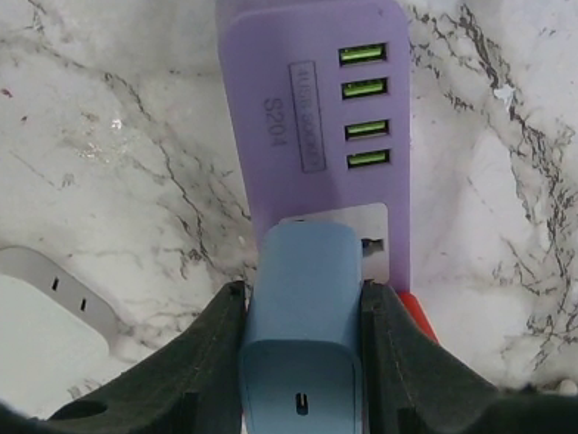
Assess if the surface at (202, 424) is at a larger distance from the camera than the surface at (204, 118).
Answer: No
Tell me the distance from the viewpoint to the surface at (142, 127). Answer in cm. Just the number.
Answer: 18.6
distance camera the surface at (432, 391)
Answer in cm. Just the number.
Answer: 7.6
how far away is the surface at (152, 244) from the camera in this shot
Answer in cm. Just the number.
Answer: 21.2
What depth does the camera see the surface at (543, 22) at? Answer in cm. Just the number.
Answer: 18.0
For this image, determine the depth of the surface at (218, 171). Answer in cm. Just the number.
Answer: 19.8
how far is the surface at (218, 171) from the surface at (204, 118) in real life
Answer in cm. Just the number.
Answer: 2.0
